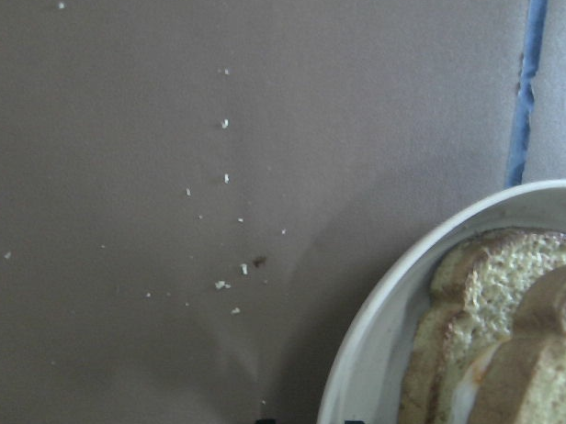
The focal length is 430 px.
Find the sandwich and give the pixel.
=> (489, 301)
